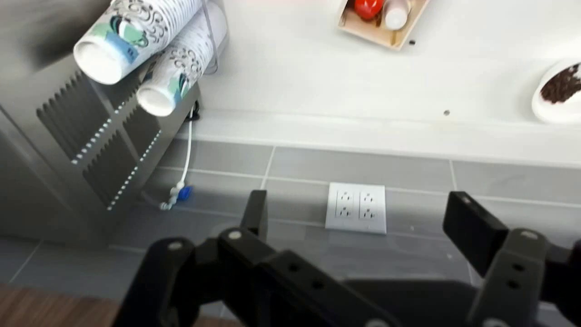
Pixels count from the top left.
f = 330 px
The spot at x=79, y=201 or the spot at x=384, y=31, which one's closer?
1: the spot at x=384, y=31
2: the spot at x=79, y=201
2
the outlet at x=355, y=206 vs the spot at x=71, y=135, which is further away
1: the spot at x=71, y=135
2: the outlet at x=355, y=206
2
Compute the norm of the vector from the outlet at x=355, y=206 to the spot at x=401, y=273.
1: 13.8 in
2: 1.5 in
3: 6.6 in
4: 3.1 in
3
